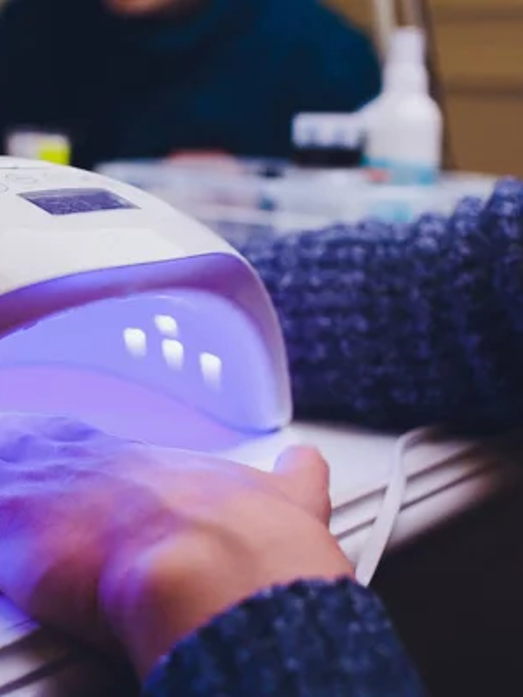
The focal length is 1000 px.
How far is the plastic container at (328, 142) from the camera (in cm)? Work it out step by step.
Edges: (291, 139), (364, 139)
True size ≈ 6.8 cm
Size in the image = 364 − 291 = 73 px
Distance from the camera = focal length × true size ÷ size in the image = 1000 × 6.8 ÷ 73 = 93.2 cm
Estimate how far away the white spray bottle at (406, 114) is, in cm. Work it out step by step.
Edges: (397, 27), (411, 183)
True size ≈ 13.9 cm
Size in the image = √((411 − 397)² + (183 − 27)²) = 157 px
Distance from the camera = focal length × true size ÷ size in the image = 1000 × 13.9 ÷ 157 = 88.5 cm
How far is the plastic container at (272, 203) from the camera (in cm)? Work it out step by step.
Edges: (97, 170), (494, 185)
True size ≈ 33.4 cm
Size in the image = √((494 − 97)² + (185 − 170)²) = 397 px
Distance from the camera = focal length × true size ÷ size in the image = 1000 × 33.4 ÷ 397 = 84.1 cm
